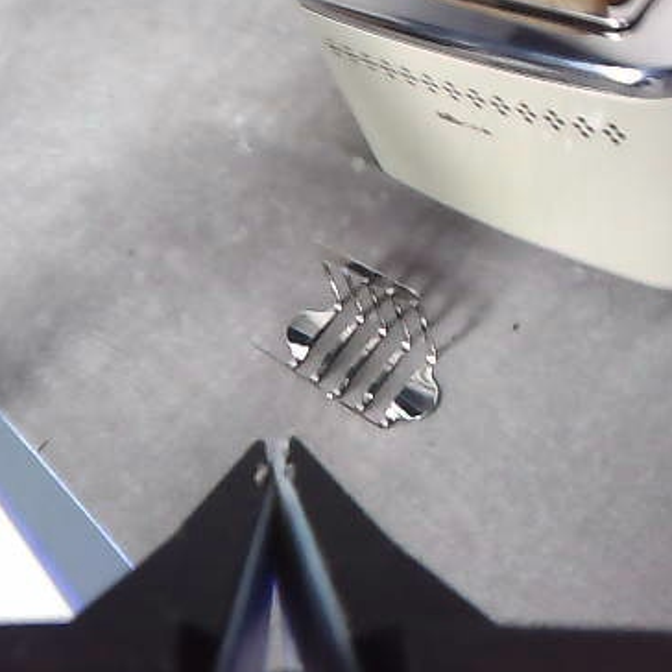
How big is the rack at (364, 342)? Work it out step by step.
Physical size ≈ 8.6 cm
Edges: (339, 404), (410, 286)
Size in pixels = √((410 - 339)² + (404 - 286)²) = 138 px
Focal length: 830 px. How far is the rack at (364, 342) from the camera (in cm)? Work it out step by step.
Distance from the camera = focal length · physical size / size in pixels = 830 · 8.6 / 138 = 51.7 cm
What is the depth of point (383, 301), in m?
0.519
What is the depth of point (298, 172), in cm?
60.2
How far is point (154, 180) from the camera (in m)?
0.660
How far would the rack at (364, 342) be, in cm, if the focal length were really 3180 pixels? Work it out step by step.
Distance from the camera = focal length · physical size / size in pixels = 3180 · 8.6 / 138 = 198.2 cm
